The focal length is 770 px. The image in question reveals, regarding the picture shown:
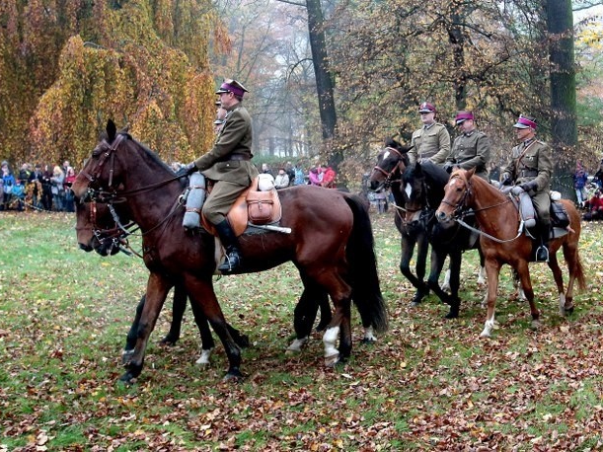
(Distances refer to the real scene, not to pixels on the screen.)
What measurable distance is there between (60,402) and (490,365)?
447 centimetres

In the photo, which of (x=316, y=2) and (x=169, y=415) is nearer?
(x=169, y=415)

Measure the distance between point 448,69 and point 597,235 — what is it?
22.8 feet

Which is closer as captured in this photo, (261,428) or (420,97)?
(261,428)

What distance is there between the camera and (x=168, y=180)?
8.41 m

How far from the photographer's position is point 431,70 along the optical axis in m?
23.1

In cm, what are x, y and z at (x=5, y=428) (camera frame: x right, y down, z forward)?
(-259, 178, 670)

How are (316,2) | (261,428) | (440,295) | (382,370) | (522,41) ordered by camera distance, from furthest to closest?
(316,2) > (522,41) > (440,295) > (382,370) > (261,428)

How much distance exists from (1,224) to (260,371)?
1665 centimetres

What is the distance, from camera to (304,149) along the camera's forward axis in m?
61.8

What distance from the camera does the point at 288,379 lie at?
26.5 feet

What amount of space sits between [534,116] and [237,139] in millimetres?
17452

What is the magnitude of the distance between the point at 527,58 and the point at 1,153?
1685 cm

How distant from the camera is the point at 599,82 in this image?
3864 centimetres

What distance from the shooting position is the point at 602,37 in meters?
12.0

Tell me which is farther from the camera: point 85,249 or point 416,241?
point 416,241

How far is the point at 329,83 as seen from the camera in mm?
29923

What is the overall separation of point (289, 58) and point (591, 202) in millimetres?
28622

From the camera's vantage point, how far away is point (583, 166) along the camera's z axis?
2406 cm

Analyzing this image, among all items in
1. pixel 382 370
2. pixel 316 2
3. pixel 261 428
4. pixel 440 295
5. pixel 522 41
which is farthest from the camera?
pixel 316 2

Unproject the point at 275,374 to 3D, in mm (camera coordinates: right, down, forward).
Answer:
(-275, 1591, 8239)

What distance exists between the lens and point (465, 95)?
23335mm

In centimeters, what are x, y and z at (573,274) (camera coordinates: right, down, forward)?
(385, 69, 1092)
